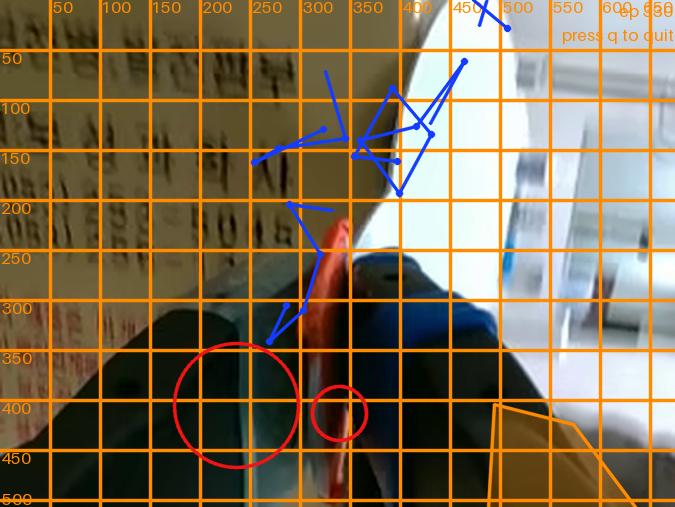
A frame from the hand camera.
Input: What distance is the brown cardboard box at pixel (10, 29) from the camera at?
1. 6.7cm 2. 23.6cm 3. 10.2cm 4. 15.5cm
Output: 4.
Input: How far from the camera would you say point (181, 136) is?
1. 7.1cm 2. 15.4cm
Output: 2.
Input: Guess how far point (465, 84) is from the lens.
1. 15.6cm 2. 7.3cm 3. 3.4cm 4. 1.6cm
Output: 1.
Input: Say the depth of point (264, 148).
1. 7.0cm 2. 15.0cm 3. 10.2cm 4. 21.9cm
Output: 2.
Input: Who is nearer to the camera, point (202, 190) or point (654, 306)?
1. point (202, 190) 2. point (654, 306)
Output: 1.
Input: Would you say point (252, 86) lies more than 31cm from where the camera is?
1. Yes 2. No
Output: 2.
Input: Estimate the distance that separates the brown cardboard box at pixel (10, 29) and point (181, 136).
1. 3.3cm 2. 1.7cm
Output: 1.
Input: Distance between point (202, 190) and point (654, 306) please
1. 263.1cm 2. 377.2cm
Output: 1.
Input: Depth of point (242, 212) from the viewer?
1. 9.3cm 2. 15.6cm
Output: 2.
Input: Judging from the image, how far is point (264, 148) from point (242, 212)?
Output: 1.2cm
